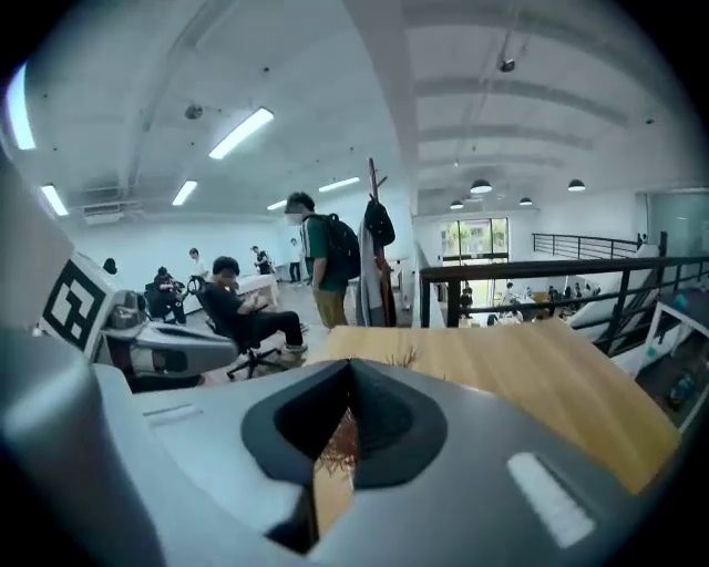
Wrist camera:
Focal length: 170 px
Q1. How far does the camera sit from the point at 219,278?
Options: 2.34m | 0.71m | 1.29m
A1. 1.29m

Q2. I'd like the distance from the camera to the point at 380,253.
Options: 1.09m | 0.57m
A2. 1.09m

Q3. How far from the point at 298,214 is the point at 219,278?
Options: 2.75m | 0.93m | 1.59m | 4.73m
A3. 0.93m

